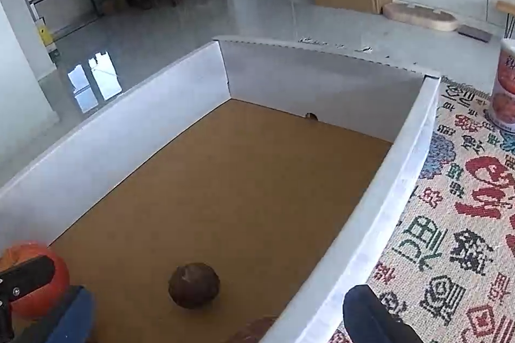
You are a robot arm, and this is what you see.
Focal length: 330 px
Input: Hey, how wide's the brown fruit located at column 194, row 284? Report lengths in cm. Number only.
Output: 3.9
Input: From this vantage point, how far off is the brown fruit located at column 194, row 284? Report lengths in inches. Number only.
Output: 9.8
